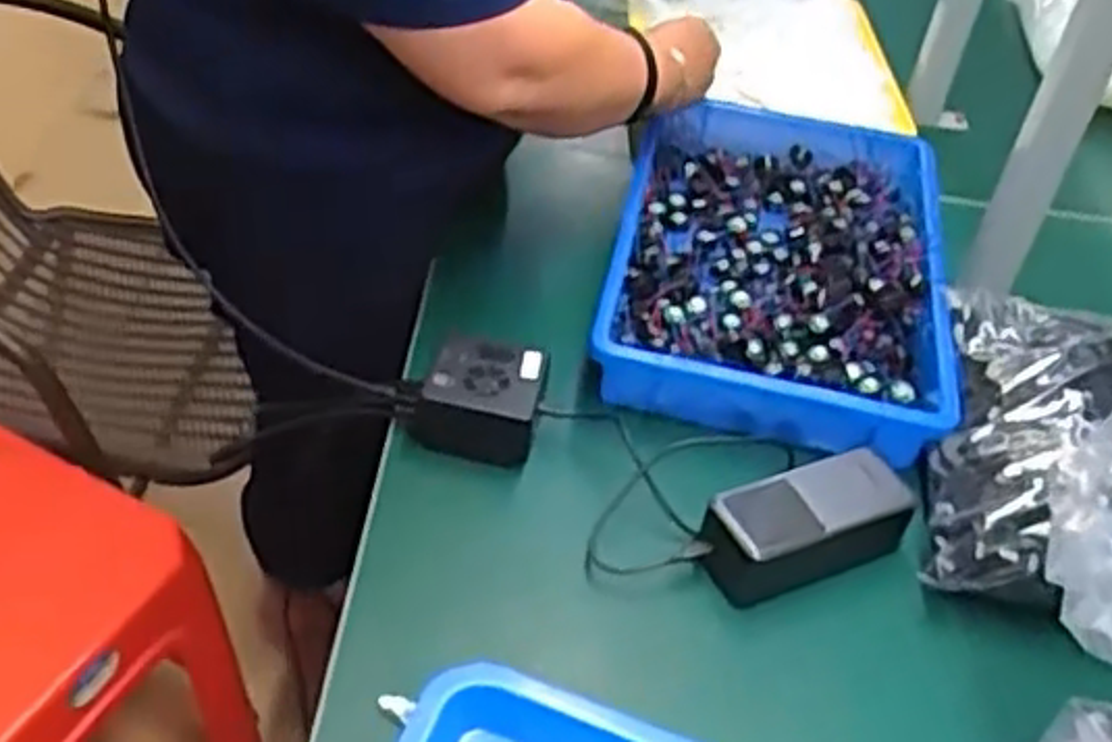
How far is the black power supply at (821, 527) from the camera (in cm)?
73.5
